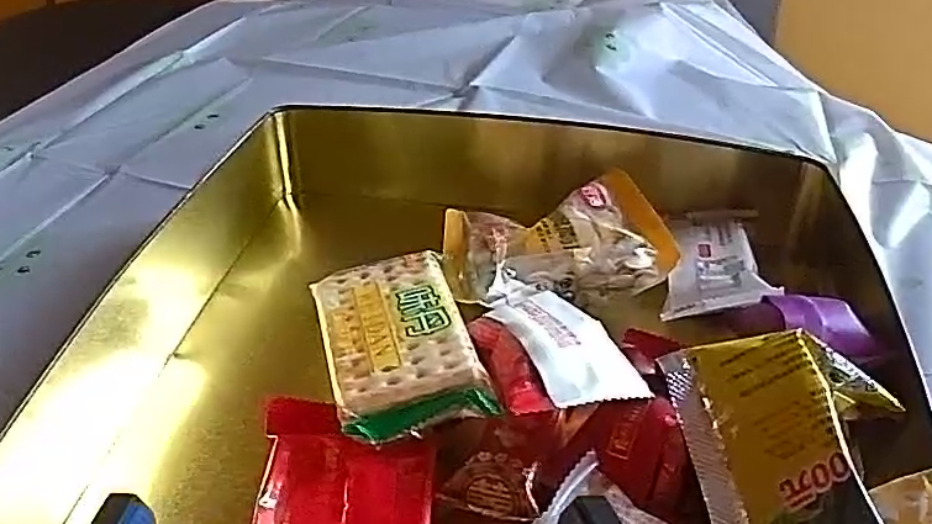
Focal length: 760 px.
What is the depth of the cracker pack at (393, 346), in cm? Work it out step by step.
True size: about 4.8 cm
Edge pixels: (326, 362), (465, 330)
Size in pixels = sqrt((465 - 326)^2 + (362 - 330)^2) = 143 px
Depth = focal length * true size / size in pixels = 760 * 4.8 / 143 = 25.5 cm
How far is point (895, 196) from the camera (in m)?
0.361
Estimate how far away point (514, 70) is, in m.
0.496
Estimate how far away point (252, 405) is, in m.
0.281
